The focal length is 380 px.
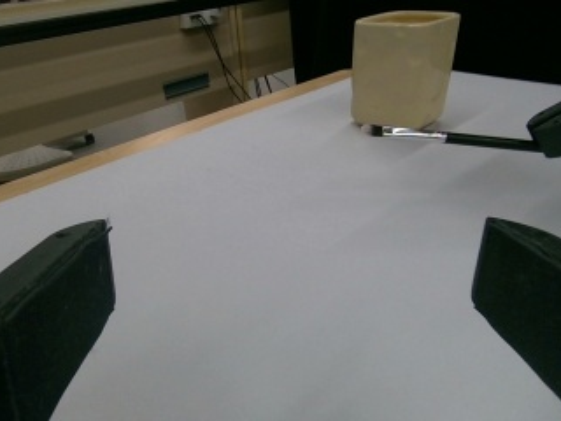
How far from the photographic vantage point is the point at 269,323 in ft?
0.700

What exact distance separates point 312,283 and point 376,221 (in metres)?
0.080

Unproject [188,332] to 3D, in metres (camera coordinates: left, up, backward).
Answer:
(0.052, -0.068, -0.210)

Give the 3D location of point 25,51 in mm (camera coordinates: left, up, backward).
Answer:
(790, 492, -1113)

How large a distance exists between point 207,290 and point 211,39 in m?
1.474

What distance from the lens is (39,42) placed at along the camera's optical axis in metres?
1.127

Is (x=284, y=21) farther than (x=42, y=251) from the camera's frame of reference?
Yes

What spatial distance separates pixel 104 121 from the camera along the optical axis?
136.9 centimetres

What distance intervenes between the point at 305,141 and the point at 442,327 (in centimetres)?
26.0

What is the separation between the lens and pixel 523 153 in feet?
1.210

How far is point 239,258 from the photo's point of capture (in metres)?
0.261

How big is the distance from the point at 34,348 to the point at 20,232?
298 mm

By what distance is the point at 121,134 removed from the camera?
208.6cm

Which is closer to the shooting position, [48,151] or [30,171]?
[30,171]

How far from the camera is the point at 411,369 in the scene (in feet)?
0.615

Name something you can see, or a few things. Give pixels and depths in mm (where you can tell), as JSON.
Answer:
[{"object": "brush", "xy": [449, 137]}, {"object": "cup", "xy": [405, 65], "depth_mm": 367}]

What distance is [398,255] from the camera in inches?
10.10

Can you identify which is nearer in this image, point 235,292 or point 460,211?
point 235,292
